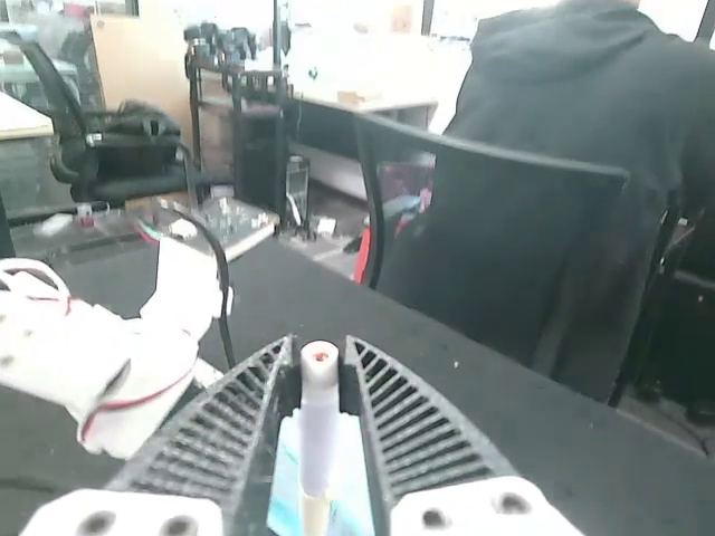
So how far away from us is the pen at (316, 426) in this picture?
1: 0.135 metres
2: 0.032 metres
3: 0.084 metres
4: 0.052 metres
1: 0.135 metres
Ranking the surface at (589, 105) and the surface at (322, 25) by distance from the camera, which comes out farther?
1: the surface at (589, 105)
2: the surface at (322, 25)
2: the surface at (322, 25)
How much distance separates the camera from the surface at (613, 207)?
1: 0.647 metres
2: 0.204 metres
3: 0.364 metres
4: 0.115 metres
1: 0.647 metres
